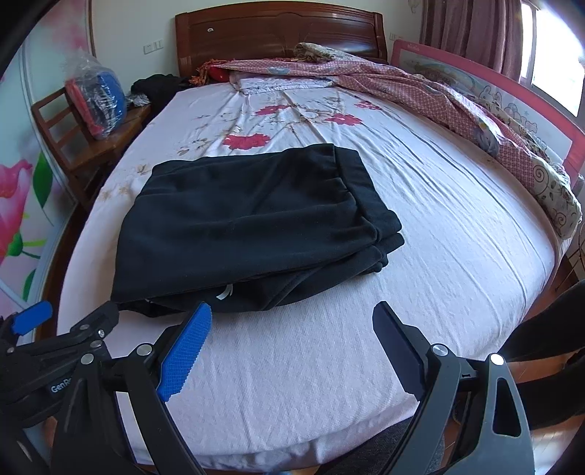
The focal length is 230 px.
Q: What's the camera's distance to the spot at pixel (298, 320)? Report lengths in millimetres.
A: approximately 215 mm
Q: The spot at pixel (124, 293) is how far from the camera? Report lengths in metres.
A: approximately 0.156 m
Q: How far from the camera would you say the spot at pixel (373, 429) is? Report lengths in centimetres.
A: approximately 15.3 cm
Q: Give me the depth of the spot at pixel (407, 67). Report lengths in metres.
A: approximately 1.260 m
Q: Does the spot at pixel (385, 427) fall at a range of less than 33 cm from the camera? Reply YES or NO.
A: YES
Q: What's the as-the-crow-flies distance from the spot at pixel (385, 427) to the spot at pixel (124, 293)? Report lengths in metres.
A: approximately 0.277 m
